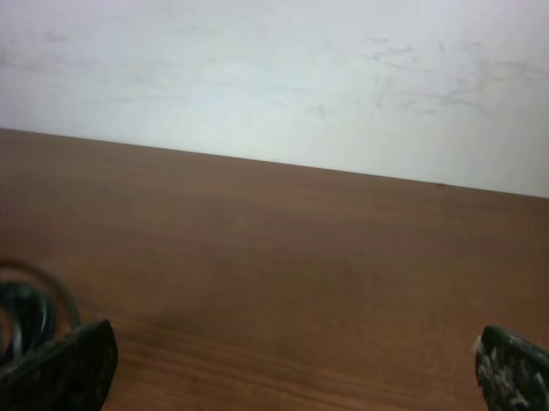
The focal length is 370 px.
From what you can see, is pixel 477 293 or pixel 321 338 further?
pixel 477 293

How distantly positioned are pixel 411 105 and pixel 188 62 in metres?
0.356

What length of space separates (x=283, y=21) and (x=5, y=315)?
1.576ft

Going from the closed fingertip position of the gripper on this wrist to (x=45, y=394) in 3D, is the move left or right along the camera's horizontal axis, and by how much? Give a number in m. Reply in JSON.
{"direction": "left", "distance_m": 0.049}

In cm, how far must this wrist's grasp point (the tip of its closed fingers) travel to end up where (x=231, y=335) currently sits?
23.5

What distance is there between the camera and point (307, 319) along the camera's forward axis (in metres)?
0.329

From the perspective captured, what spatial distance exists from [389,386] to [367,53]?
0.443 metres

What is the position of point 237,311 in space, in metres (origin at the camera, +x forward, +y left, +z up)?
(0.337, 0.033, -0.095)

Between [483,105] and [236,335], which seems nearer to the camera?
[236,335]

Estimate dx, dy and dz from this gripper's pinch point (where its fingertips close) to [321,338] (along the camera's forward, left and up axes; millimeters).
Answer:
(217, -34, -78)

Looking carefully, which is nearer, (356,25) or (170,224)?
(170,224)

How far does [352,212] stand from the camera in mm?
500

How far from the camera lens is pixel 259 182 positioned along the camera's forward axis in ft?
1.888

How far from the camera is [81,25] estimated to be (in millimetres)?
618

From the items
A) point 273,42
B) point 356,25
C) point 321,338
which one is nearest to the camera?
point 321,338

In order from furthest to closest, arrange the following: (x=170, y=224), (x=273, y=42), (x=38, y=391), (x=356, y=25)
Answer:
(x=273, y=42) → (x=356, y=25) → (x=170, y=224) → (x=38, y=391)

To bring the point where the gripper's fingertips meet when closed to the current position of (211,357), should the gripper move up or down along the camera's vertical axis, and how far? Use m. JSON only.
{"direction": "down", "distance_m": 0.085}

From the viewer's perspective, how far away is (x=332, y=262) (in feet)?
1.326

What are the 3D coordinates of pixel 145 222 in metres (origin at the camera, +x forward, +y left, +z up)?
(0.467, 0.157, -0.020)

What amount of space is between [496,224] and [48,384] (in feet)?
1.758

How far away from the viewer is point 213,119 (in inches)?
25.10

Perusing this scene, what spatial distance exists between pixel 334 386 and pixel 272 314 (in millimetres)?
86

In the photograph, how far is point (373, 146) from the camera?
590 mm

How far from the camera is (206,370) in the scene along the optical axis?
28.4 cm

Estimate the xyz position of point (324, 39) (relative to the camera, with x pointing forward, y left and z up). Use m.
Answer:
(0.535, -0.073, 0.242)

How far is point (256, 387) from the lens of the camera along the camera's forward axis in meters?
0.271

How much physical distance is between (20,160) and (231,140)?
335mm
